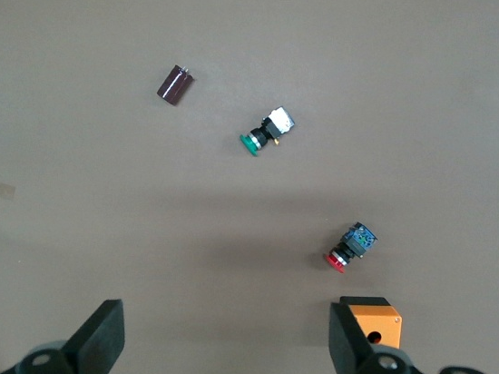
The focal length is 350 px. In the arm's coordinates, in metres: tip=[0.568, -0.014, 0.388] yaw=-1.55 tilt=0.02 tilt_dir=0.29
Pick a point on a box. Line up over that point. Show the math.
Box: at (372, 319)
Going straight down, the gripper lands at: (244, 195)
Error right in the image ≈ 0.186 m
Error up in the image ≈ -0.178 m
Image right, in the arm's axes = (cos(yaw), sin(yaw)) = (cos(-1.55), sin(-1.55)) = (0.021, -1.000)
Image up, in the arm's axes = (-sin(yaw), cos(yaw)) = (1.000, 0.021)
Move = error right × image right + error up × image up = 0.186 × (0.021, -1.000) + (-0.178) × (1.000, 0.021) = (-0.174, -0.190) m
Target = tip + move = (0.568, -0.014) + (-0.174, -0.190) = (0.394, -0.204) m
Length of the move = √((-0.174)² + (-0.190)²) = 0.258 m
Lined up already (within 0.02 m)? 0.258 ≥ 0.02, so no
